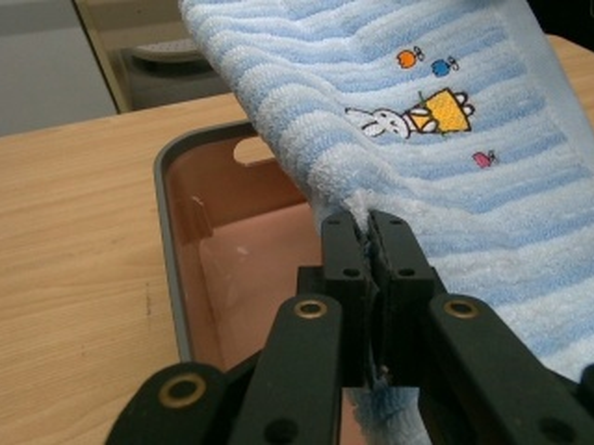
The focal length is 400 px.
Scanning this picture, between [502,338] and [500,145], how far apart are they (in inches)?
5.49

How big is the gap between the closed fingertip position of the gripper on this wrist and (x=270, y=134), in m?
0.053

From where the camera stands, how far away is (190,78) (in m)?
1.777

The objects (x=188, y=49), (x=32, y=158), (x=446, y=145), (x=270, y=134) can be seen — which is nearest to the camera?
(x=270, y=134)

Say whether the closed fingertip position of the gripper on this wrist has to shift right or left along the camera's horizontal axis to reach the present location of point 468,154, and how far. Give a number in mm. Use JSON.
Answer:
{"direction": "right", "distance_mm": 60}

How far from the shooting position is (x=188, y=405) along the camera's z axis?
0.053 m

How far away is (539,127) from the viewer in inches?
6.90

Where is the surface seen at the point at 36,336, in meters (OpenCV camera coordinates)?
(-0.178, 0.078, 0.284)

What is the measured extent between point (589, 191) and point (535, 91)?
0.168 ft

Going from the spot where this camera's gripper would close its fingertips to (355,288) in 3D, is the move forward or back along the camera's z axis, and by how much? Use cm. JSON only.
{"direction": "back", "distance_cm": 3.4}

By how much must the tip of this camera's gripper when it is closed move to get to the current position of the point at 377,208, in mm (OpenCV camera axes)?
(10, -12, 15)

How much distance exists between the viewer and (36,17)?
1138 mm

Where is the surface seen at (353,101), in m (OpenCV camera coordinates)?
(0.026, -0.055, 0.182)

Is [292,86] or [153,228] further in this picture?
[153,228]

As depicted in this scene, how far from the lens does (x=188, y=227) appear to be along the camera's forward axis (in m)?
0.296

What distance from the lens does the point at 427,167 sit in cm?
17.1

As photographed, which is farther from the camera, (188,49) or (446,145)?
(188,49)

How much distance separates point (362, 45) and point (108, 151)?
0.332m

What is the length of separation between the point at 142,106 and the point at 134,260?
1473 millimetres

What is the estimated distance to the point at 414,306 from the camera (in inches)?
3.07

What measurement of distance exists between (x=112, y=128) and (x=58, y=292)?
0.726 feet

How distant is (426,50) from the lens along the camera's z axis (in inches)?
7.52

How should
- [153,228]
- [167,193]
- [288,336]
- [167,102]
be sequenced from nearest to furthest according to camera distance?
1. [288,336]
2. [167,193]
3. [153,228]
4. [167,102]

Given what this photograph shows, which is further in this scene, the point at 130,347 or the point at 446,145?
the point at 130,347

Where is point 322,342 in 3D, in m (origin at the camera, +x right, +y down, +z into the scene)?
(0.004, 0.019, 0.063)

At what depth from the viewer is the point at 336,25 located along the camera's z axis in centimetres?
19.8

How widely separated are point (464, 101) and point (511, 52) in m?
0.032
